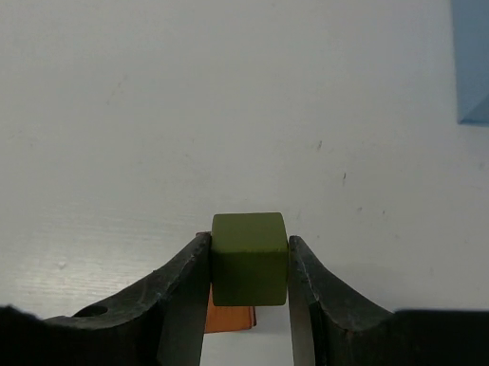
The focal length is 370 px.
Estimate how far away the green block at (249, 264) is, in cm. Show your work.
True span ~ 3.7 cm
Opposite edges: (247, 213), (251, 305)
Span in pixels = sqrt((251 - 247)**2 + (305 - 213)**2) = 92 px
Depth = focal length * true span / span in pixels = 370 * 3.7 / 92 = 14.9 cm
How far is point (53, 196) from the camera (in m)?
0.31
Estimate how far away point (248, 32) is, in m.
0.36
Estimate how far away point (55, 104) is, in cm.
33.7
